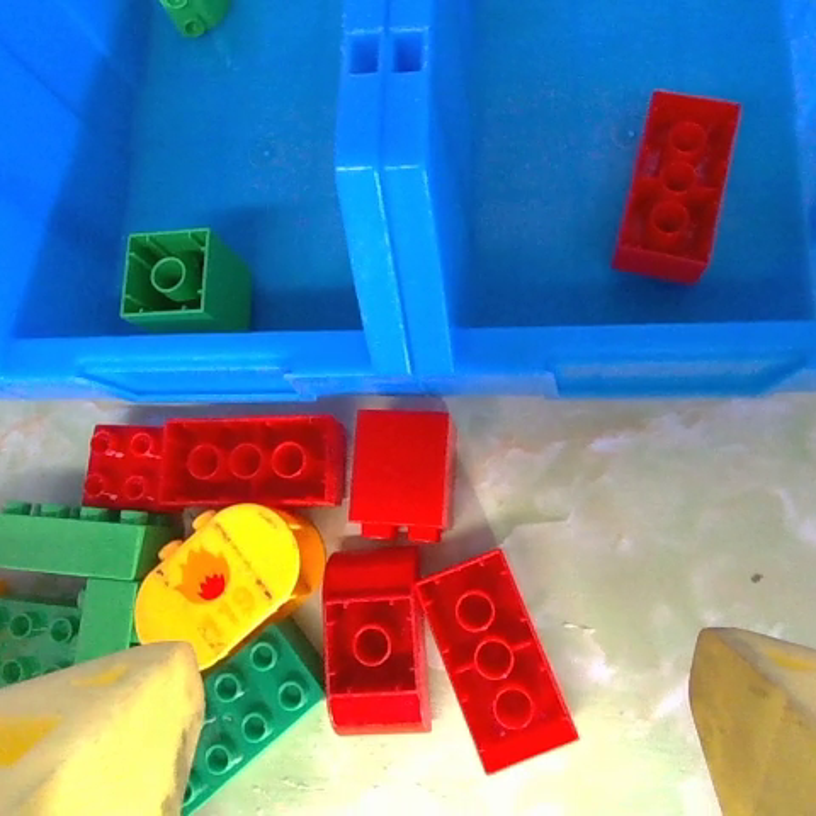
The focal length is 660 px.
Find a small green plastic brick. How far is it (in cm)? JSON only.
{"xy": [184, 281], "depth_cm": 23.2}
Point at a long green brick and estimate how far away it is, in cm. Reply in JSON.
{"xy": [109, 599], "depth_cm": 22.5}
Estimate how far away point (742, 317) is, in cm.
24.5
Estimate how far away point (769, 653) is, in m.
0.081
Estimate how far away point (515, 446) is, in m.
0.249
